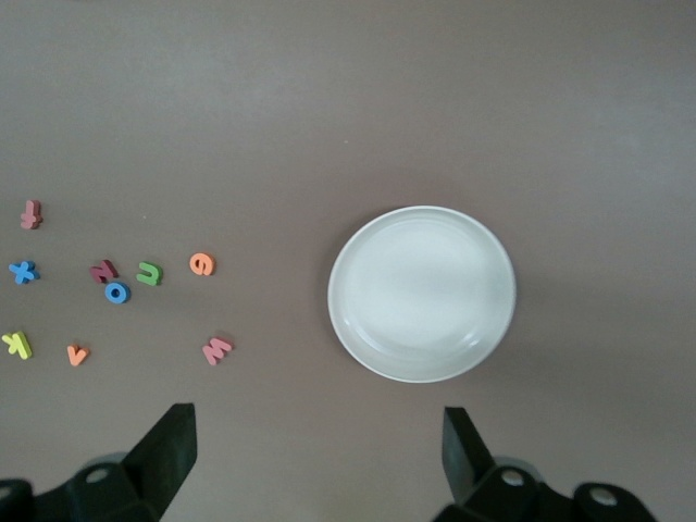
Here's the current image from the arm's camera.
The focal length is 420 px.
Q: distance camera the point at 456,435
No need to be exact. Don't use digits.
A: one hundred twenty-eight millimetres
Q: Say the depth of the point at 385,188. No need to be exact. Don't use digits.
A: four hundred forty-nine millimetres
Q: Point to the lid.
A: not in the image
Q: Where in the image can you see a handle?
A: not in view
